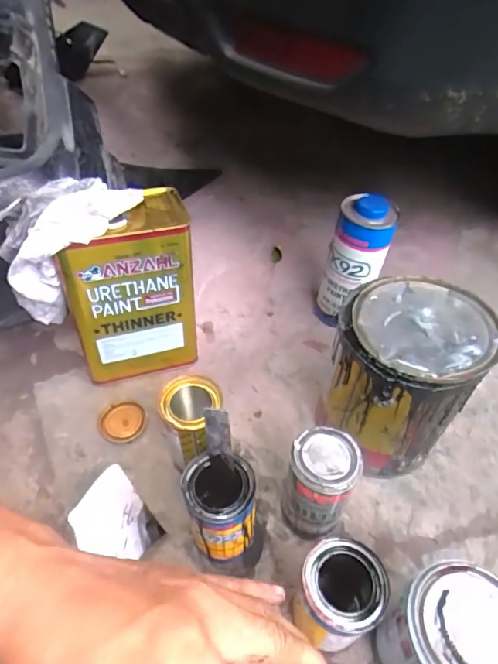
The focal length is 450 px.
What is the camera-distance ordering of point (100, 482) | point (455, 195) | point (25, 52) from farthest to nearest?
point (455, 195), point (25, 52), point (100, 482)

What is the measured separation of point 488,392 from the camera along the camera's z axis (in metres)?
0.669

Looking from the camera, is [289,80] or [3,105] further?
[3,105]

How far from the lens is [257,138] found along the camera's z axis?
50.64 inches

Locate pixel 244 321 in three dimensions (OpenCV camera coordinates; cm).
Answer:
(-0.7, -1.8, 77.3)

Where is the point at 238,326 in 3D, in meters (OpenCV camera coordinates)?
(-0.018, -0.009, 0.767)

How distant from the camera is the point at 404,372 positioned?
1.423 feet

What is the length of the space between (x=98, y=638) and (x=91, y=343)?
46.6 cm

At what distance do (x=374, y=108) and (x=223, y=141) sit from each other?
90.4 cm

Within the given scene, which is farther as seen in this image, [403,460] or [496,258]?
[496,258]

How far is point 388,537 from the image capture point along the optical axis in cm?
53.7

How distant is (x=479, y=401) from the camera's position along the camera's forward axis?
0.663m

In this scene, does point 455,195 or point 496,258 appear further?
point 455,195

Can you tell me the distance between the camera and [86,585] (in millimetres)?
217

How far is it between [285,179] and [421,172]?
0.314 m

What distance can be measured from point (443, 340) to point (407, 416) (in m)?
0.088

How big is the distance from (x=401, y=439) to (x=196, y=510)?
0.242m

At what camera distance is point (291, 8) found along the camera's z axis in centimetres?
46.2

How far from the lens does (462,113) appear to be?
0.484 m

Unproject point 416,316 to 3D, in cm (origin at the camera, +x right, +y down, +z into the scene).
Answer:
(18.6, -1.8, 50.0)

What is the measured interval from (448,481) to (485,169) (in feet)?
2.328

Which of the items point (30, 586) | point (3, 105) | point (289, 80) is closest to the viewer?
point (30, 586)

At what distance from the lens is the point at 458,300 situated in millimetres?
507
